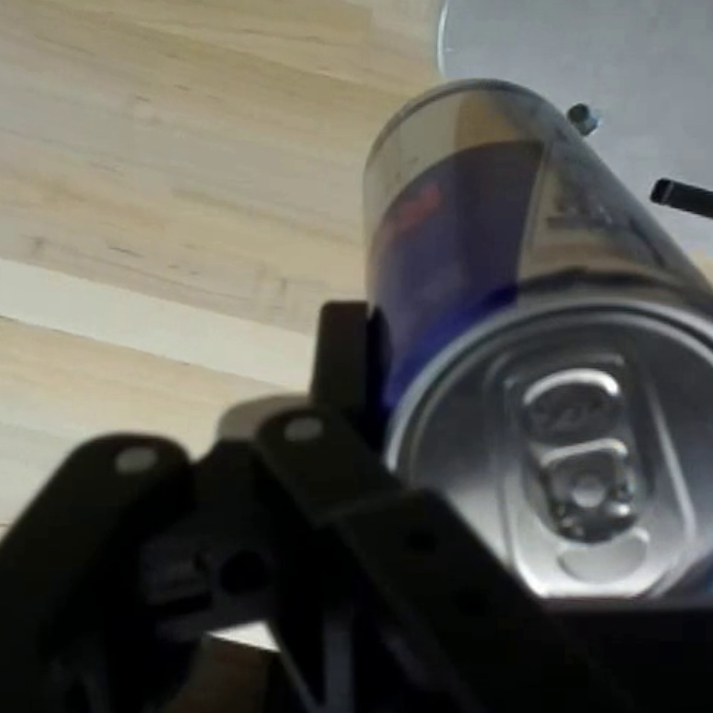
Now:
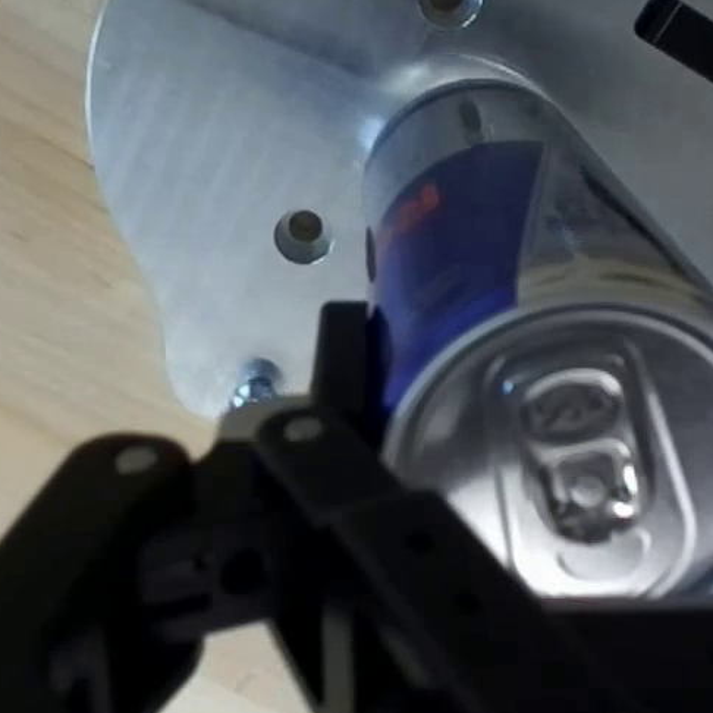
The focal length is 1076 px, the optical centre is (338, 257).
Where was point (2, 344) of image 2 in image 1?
hidden
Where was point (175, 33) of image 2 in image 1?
[483, 21]
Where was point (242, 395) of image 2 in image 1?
hidden
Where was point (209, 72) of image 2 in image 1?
[507, 39]
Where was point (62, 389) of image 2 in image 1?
hidden
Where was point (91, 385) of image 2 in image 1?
hidden
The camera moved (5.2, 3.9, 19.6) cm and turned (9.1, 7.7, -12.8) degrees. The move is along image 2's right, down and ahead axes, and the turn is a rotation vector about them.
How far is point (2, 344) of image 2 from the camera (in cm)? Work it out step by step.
Same point in image 1: hidden, so can't triangulate
Estimated depth ≈ 30.7 cm
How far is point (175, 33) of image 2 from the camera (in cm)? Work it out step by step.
Same point in image 1: (483, 21)
Lens distortion: small
Without the rotation = (483, 21) rotated by (-9.1, -7.7, 12.8) degrees = (365, 217)
Parallax in x = 365 - 175 = 190 px
Pixels from centre = 365 - 338 = 27 px
Depth = (focal length · move right - pixels from centre · move ahead) / parallax = (1076 · 5.2 - 27 · 19.6) / 190 = (5595.2 - 529.2) / 190 = 5066 / 190 = 26.7 cm
